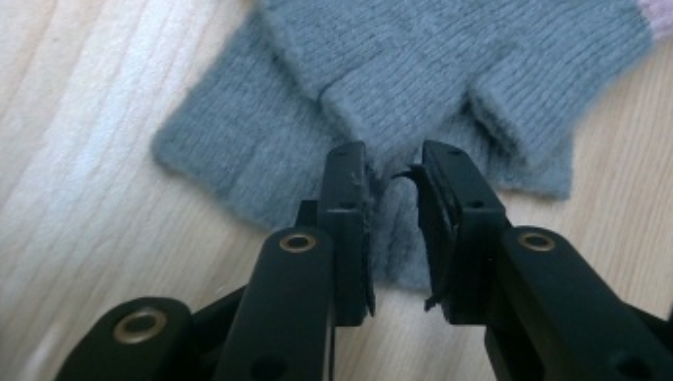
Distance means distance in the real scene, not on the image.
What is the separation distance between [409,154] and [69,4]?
10.2 cm

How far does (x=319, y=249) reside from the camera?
0.240ft

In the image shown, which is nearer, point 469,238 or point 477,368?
point 469,238

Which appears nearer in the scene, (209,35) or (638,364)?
(638,364)

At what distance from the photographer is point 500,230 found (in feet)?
0.251

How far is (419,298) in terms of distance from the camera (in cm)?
11.9

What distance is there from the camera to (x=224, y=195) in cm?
11.3

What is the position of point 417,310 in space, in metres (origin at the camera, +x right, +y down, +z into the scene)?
(0.023, 0.034, 0.119)

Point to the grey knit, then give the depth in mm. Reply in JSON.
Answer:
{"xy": [395, 236], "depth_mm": 100}

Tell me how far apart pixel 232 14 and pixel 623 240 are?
143 millimetres

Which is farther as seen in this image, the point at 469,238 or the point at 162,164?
the point at 162,164

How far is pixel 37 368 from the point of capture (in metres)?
0.104

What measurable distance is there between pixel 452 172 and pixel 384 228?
22mm

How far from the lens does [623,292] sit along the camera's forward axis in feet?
0.425

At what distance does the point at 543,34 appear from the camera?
0.378 feet

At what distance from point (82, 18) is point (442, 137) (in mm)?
103

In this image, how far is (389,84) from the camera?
104 millimetres

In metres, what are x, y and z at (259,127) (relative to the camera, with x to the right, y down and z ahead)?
(-0.021, -0.017, 0.116)
